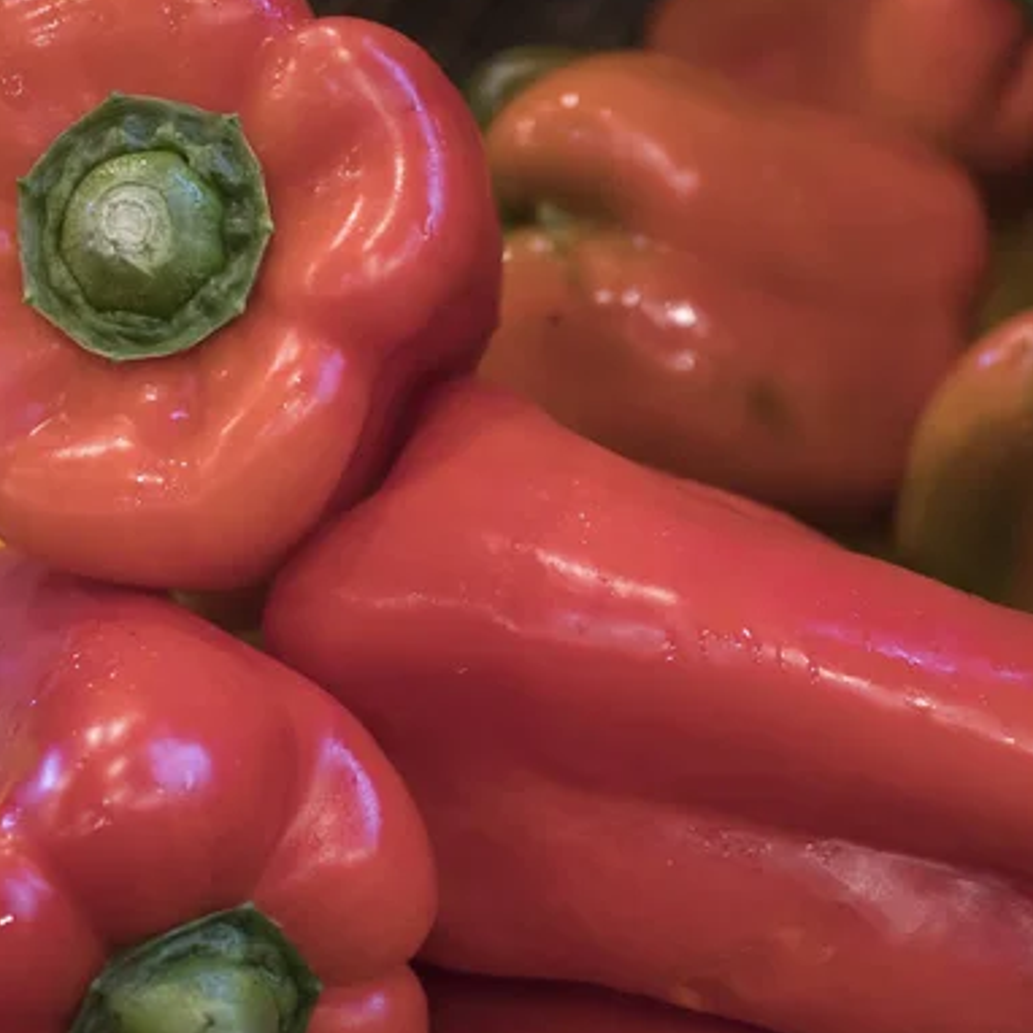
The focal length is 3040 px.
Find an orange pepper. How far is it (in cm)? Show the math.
Pixel: (728, 279)
Edge pixels: (490, 150), (928, 388)
Size in pixels = √((928 - 490)² + (388 - 150)²) = 498 px
Physical size ≈ 7.7 cm
Distance = focal length × physical size / size in pixels = 3040 × 7.7 / 498 = 47.0 cm
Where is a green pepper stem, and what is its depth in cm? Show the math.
Pixel: (144, 228)
Edge pixels: (77, 339), (209, 114)
Size in pixels = √((209 - 77)² + (339 - 114)²) = 261 px
Physical size ≈ 3.3 cm
Distance = focal length × physical size / size in pixels = 3040 × 3.3 / 261 = 38.4 cm
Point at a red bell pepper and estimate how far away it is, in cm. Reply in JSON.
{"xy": [774, 772], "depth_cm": 38.4}
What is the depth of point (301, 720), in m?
0.373
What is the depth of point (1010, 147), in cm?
50.9
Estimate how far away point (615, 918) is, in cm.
39.9
